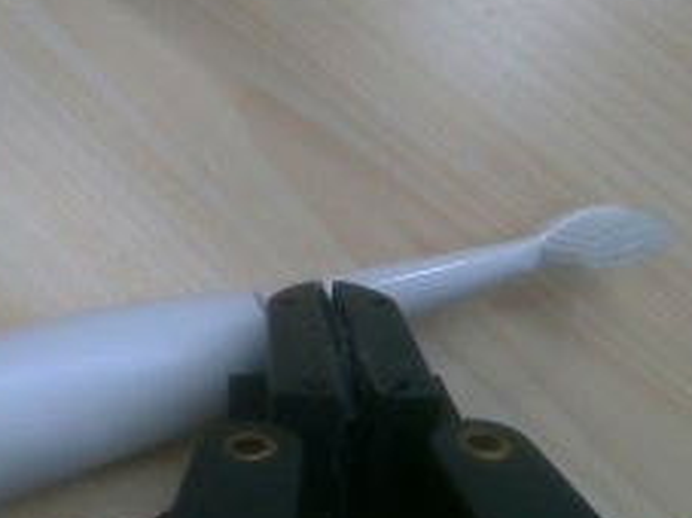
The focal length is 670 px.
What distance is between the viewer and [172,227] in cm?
13.1

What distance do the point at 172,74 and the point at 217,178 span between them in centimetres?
2.7

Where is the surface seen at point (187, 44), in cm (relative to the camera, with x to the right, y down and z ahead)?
(-3.6, -4.8, 14.8)

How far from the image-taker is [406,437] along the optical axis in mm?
75

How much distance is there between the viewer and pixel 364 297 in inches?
3.87

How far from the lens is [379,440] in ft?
0.245

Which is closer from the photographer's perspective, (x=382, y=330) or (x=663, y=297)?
(x=382, y=330)

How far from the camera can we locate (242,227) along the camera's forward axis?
0.135 metres

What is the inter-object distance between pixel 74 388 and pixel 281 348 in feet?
0.101

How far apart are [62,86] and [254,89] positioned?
0.041m

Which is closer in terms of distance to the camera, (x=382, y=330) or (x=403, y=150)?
(x=382, y=330)

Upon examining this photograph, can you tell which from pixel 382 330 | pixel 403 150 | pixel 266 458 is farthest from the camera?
pixel 403 150

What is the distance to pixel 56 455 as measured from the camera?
3.32 inches

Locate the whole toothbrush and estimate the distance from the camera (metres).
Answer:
(77, 385), 0.088 metres

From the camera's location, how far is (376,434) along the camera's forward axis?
0.244ft

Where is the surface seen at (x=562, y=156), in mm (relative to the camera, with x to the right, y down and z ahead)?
(51, -24, 166)

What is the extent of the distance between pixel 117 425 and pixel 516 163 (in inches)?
4.39

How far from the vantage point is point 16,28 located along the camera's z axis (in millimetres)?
137
